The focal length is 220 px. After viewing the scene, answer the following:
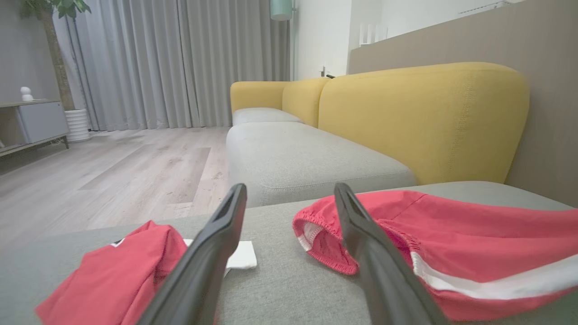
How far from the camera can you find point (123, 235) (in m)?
0.320

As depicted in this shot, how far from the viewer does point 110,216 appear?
3.390 ft

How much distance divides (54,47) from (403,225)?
3.443 m

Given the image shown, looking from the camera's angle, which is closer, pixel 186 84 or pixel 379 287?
pixel 379 287

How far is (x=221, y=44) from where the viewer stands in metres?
3.121

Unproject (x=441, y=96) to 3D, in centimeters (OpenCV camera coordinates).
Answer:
(47.5, -23.6, 67.4)

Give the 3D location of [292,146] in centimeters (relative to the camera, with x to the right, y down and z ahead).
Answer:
(1.2, -10.3, 86.1)

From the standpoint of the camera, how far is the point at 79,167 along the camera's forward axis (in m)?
1.654

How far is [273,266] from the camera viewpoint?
0.847 ft

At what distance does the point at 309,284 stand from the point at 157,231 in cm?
16.4

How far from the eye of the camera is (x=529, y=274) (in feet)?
0.647

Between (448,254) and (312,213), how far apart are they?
0.488 ft

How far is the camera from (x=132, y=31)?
2799mm

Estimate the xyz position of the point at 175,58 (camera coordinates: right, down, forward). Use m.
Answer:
(-1.587, -1.596, 3.029)

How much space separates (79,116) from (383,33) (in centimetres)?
316.2

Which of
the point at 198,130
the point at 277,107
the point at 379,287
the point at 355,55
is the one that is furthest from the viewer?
the point at 198,130

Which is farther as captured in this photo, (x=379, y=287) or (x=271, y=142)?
(x=271, y=142)

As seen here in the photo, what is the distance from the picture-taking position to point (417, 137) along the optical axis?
766mm

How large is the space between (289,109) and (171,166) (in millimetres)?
1291

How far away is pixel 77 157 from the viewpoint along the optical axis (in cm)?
188.8

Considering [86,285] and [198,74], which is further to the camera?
[198,74]

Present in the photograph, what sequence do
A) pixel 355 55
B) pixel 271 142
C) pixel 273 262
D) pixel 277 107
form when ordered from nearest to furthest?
pixel 273 262 → pixel 271 142 → pixel 355 55 → pixel 277 107

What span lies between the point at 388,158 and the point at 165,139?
100.94 inches
